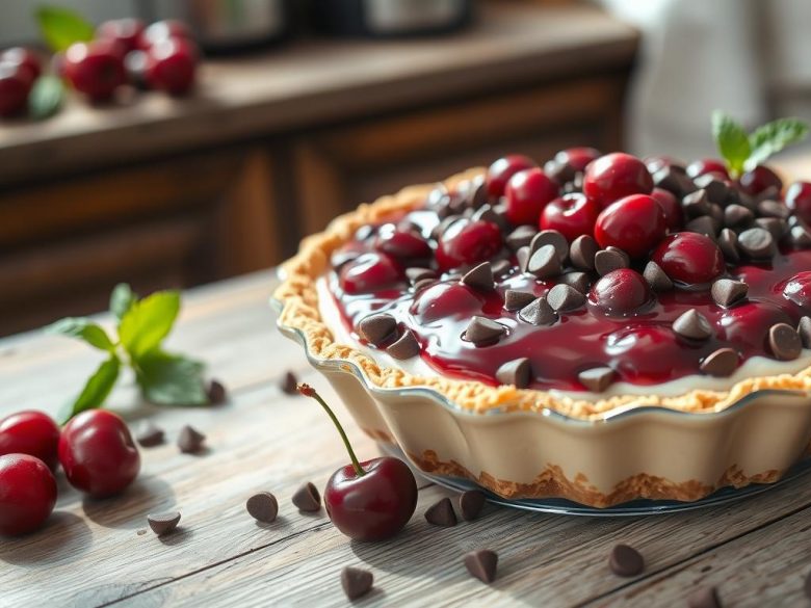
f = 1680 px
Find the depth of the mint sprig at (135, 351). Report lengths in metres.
0.611 m or so.
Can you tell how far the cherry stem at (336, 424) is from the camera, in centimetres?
It's 50.5 cm away.
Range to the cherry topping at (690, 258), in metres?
Somewhere near 0.529 m.
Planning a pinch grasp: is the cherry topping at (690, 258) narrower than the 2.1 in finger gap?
Yes.
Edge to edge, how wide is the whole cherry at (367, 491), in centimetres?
My estimate is 2.8 cm.
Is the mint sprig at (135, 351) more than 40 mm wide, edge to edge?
Yes.
